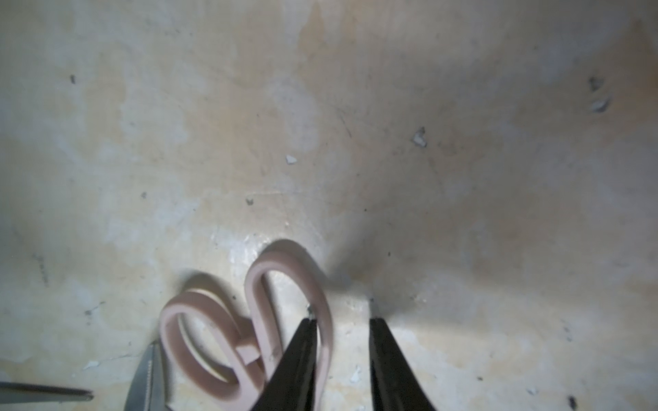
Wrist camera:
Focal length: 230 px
1. Does the end effector need a leftward or rightward shift to align with the pink scissors at (236, 397)?
left
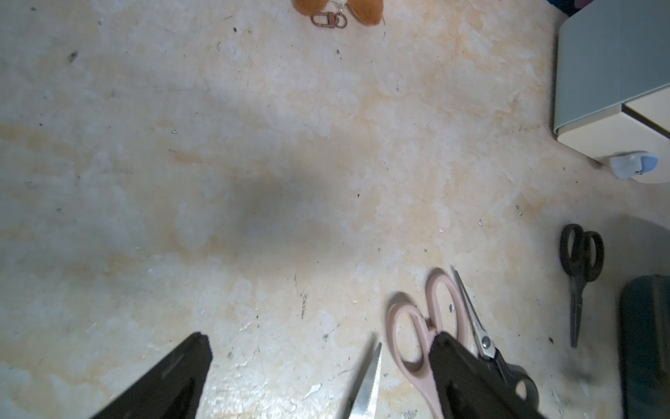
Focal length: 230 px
2. Does the end effector need a leftward or rightward shift to align with the black-handled scissors at (582, 271)?
right
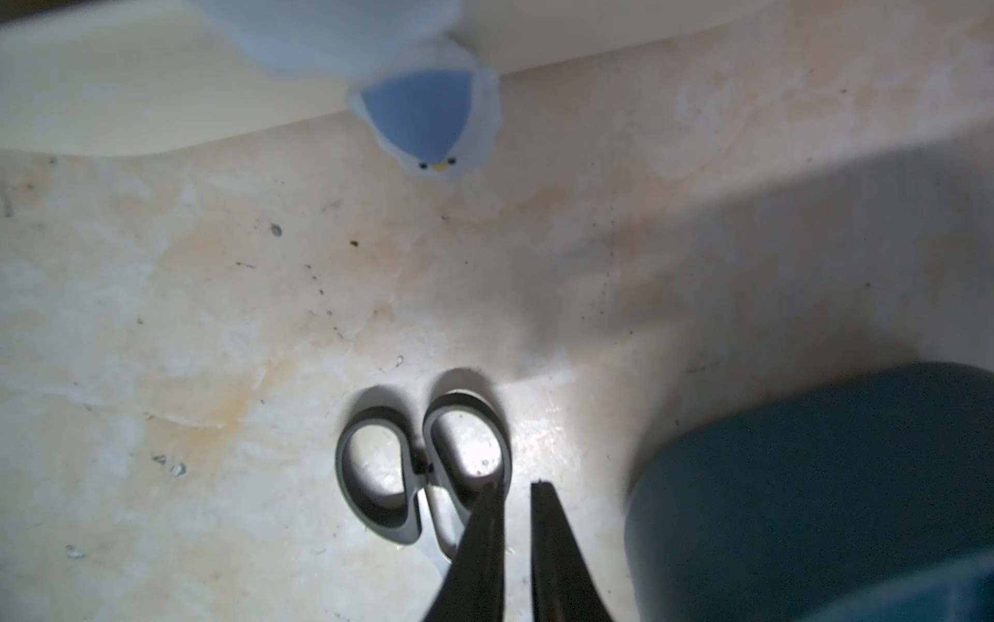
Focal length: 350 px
3. Does the end effector need a leftward or rightward shift to align with the black-handled scissors at (433, 467)?
left
